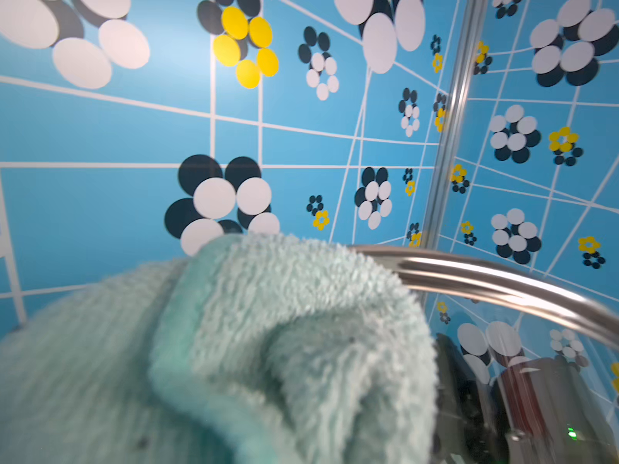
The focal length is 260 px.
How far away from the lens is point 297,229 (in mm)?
490

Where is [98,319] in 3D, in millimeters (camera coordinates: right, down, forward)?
(-45, 17, 61)

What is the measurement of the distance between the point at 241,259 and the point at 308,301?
1.9cm

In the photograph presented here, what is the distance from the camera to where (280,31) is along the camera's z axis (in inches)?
14.45

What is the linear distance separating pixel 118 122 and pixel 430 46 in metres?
0.609

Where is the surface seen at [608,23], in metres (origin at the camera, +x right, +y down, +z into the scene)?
(0.504, -0.330, 0.372)

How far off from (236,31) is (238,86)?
61 mm

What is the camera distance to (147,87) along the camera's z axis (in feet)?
1.009

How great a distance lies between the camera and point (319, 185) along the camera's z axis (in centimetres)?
48.9

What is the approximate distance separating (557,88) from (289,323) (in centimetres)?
67.5

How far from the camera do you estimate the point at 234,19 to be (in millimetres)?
332

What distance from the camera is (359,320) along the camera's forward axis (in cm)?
6.2

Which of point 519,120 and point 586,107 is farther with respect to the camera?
point 519,120

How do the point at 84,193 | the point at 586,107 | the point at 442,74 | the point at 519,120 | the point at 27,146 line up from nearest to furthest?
the point at 27,146 < the point at 84,193 < the point at 586,107 < the point at 519,120 < the point at 442,74

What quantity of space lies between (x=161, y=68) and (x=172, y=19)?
53 mm

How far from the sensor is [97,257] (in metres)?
0.333

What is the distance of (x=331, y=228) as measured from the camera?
54.0cm

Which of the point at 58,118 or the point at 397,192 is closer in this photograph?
the point at 58,118

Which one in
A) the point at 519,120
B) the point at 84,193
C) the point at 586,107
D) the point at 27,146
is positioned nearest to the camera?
the point at 27,146

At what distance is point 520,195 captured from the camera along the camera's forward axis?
0.524 m

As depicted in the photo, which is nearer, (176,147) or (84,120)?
(84,120)

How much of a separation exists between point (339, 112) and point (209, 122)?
0.230 m

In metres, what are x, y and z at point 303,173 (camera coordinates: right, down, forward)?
(-0.007, -0.099, 0.462)
